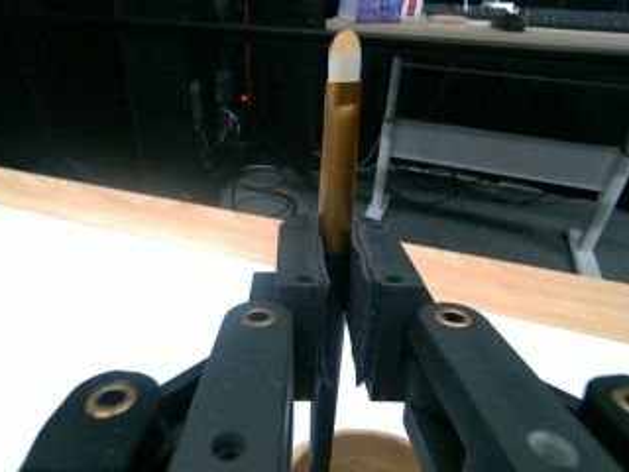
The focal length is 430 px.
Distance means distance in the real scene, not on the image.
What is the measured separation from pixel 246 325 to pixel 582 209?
84.47 inches

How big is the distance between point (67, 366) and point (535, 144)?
5.092 ft

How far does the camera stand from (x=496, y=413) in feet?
0.172

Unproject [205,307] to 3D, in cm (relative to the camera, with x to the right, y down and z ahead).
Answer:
(-8.1, 5.3, 31.1)

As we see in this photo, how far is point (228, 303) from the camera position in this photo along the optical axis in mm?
316

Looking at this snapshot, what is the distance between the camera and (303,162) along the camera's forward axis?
1.742m

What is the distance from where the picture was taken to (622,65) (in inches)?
32.45

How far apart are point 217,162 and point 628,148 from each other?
1465 millimetres

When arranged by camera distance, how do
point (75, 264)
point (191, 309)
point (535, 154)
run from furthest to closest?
point (535, 154) → point (75, 264) → point (191, 309)

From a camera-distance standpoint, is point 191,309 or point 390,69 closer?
point 191,309

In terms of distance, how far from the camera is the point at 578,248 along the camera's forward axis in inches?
60.68

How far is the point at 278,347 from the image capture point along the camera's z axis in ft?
0.211

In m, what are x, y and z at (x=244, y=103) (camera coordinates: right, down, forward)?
(-0.324, -0.613, 1.959)

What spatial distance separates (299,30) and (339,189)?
0.971 meters

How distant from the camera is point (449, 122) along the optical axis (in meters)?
1.589

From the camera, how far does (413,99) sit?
5.142 ft

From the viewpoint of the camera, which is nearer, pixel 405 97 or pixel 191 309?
pixel 191 309
